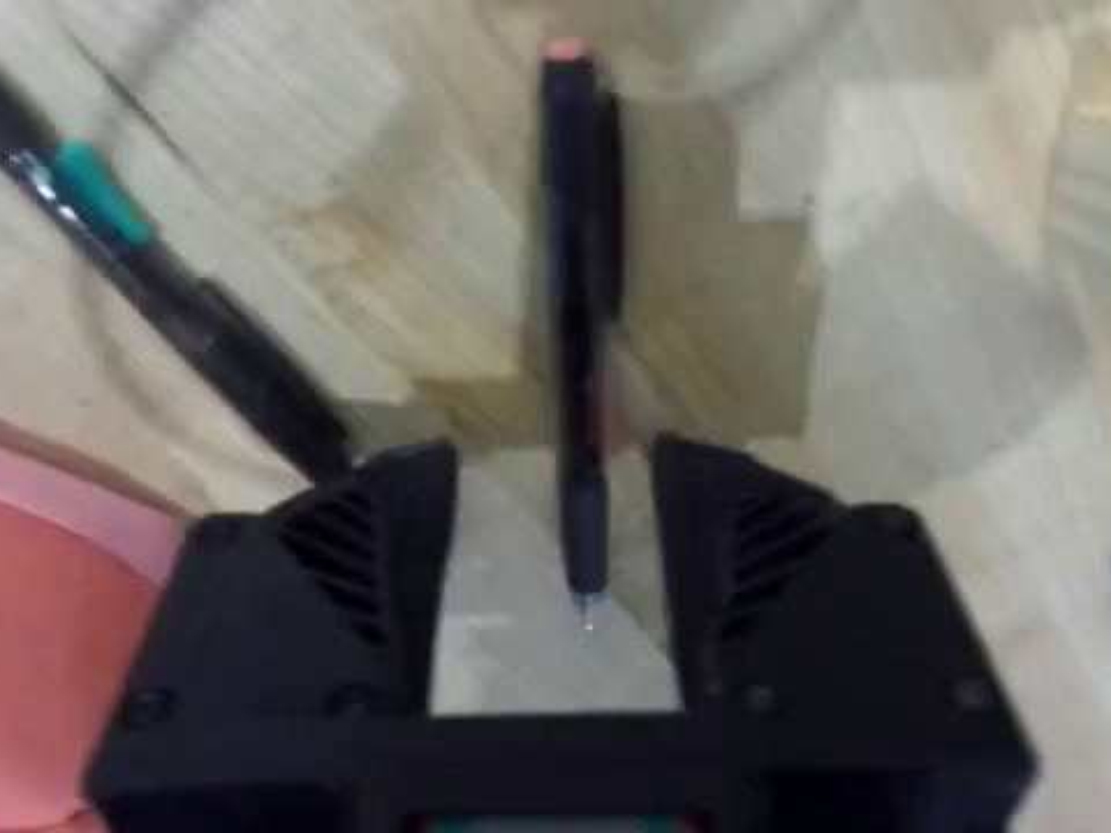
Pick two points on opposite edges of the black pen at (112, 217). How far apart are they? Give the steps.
True span: about 1.4 cm
Edge pixels: (81, 249), (130, 200)
Span in pixels = sqrt((130 - 81)^2 + (249 - 200)^2) = 69 px
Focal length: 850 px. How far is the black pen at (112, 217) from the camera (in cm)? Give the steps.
Depth = focal length * true span / span in pixels = 850 * 1.4 / 69 = 17.2 cm
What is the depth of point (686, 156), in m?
0.174
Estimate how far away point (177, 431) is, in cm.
20.2
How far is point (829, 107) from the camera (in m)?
0.170
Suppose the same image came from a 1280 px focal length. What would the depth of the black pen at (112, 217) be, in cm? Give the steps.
Depth = focal length * true span / span in pixels = 1280 * 1.4 / 69 = 26.0 cm
